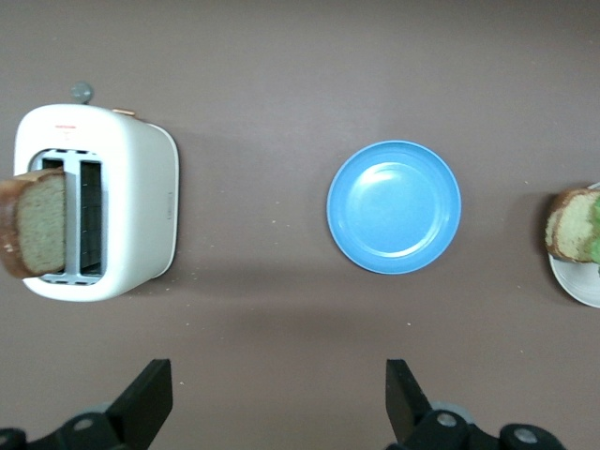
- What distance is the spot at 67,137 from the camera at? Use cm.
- 38.8 centimetres
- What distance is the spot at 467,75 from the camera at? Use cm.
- 54.1 centimetres
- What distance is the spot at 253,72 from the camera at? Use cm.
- 53.9 centimetres
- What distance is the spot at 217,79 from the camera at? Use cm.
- 54.0 centimetres
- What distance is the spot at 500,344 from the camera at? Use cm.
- 58.6 centimetres
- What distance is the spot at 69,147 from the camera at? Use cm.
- 39.0 centimetres
